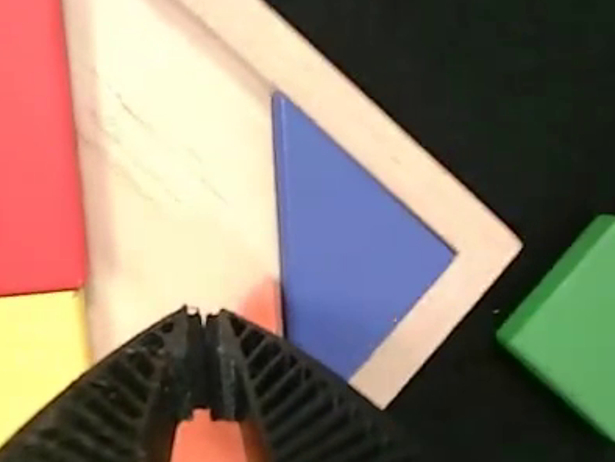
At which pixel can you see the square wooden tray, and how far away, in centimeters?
[490, 248], 14.9 centimeters

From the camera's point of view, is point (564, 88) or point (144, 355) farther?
point (564, 88)

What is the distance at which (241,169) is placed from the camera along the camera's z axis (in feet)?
0.46

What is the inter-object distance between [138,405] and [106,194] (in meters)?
0.05

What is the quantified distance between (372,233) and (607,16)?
0.07 metres

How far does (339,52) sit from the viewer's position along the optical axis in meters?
0.14

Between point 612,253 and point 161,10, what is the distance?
10.3cm

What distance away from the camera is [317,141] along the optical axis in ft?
0.46

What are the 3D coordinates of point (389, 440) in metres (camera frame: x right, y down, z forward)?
(0.011, 0.029, 0.097)

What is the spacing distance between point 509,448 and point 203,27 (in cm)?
11.1

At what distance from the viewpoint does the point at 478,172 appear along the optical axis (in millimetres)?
152

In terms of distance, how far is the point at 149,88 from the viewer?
0.445 feet

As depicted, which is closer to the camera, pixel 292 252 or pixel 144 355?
pixel 144 355

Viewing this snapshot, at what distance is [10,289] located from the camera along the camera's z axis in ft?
0.42

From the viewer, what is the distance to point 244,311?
0.14 meters

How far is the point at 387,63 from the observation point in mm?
146

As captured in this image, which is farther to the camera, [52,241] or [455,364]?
[455,364]

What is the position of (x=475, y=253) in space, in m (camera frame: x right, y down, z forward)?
(0.034, 0.005, 0.148)
